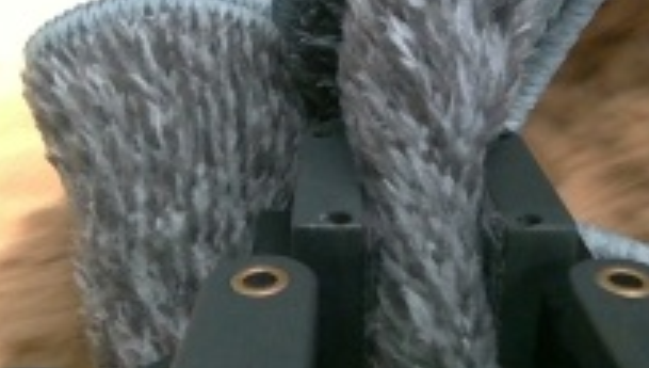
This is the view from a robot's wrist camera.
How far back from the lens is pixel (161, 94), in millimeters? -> Looks like 117 millimeters.
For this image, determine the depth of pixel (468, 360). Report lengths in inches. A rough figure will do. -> About 3 inches.
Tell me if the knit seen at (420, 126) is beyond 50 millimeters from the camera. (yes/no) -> yes
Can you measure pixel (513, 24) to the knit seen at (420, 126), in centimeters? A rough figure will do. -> I'd say 2 centimeters.
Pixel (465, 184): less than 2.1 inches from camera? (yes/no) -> no
